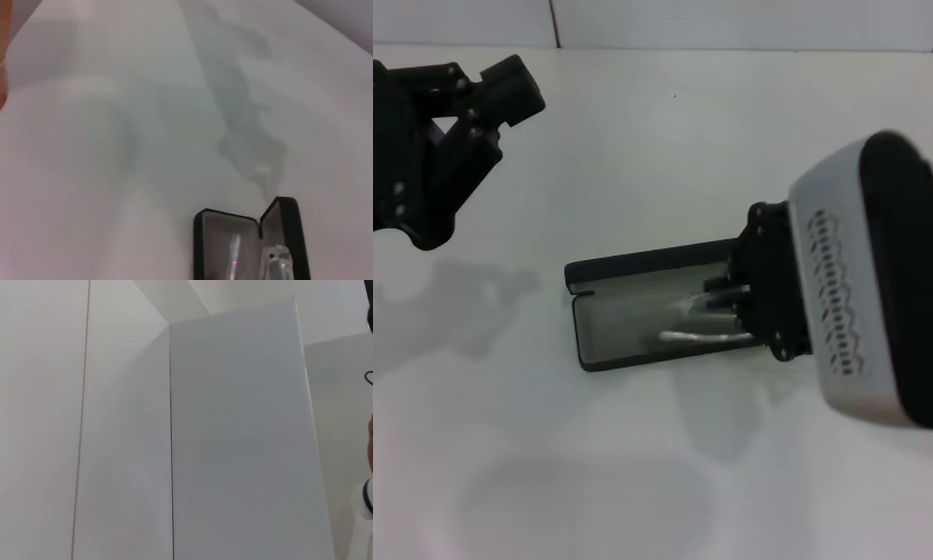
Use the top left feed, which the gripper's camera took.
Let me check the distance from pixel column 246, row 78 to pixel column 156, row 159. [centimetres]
19.8
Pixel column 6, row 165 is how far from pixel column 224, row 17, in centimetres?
37.2
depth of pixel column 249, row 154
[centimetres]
40.8
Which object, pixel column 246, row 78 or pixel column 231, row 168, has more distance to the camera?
pixel column 246, row 78
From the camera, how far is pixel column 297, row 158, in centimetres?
44.5
